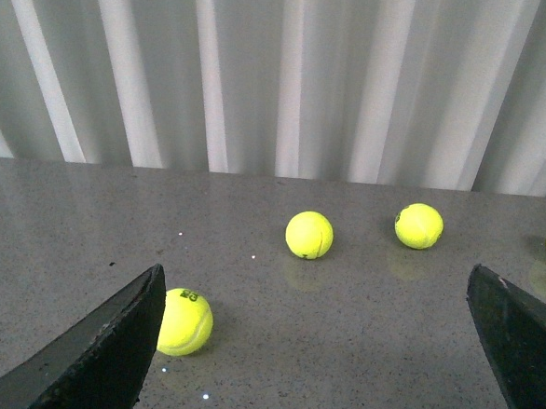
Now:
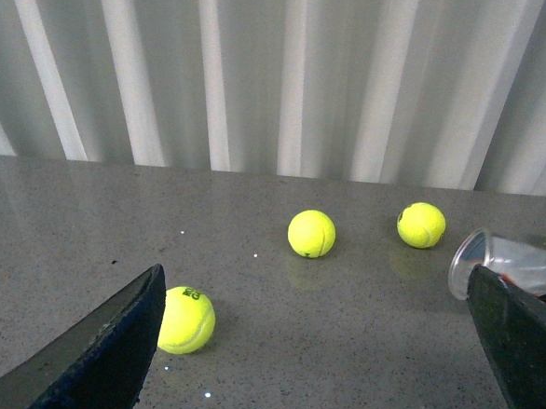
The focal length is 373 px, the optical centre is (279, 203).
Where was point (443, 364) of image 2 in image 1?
[440, 365]
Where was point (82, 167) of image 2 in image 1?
[80, 169]
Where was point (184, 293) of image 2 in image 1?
[181, 294]
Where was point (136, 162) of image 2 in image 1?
[134, 164]
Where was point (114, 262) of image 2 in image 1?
[111, 264]
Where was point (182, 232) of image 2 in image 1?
[180, 234]
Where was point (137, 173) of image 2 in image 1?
[135, 175]
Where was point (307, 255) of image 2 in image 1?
[304, 257]
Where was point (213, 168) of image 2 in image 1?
[212, 169]
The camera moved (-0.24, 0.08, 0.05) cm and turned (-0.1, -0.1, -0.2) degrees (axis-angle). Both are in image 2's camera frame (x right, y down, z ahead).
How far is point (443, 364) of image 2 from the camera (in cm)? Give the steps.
Match in image 1: (440, 365)
Lens distortion: small
With the camera's turn undone = (440, 365) rotated by (0.1, 0.1, 0.2) degrees = (440, 365)
Parallax in x = 440 - 443 = -3 px, too small to triangulate
Depth by eye ~ 39.5 cm
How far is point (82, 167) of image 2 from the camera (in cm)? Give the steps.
Match in image 1: (80, 169)
Lens distortion: small
With the camera's turn undone = (80, 169) rotated by (0.1, 0.1, 0.2) degrees = (81, 168)
Parallax in x = 81 - 82 = -1 px, too small to triangulate
Depth by eye ~ 72.6 cm
